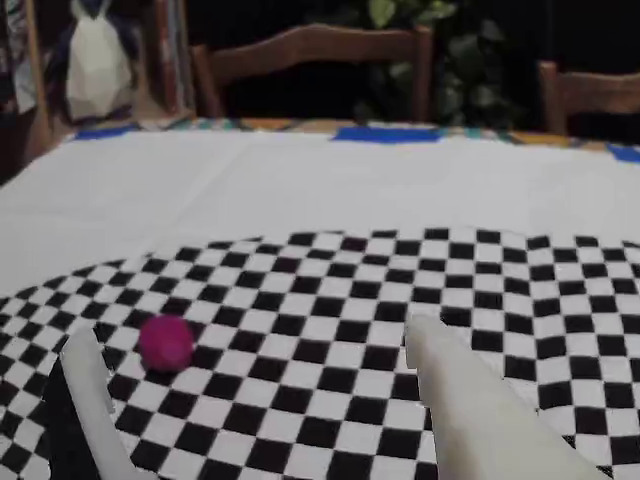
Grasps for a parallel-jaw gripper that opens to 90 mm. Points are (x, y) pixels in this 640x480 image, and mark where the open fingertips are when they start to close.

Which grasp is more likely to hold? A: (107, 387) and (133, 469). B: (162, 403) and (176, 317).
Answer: B

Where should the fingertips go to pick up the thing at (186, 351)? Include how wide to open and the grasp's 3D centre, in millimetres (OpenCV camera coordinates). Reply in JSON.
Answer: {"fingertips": [[128, 370], [213, 343]], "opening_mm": 55, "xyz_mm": [-109, 70, 294]}

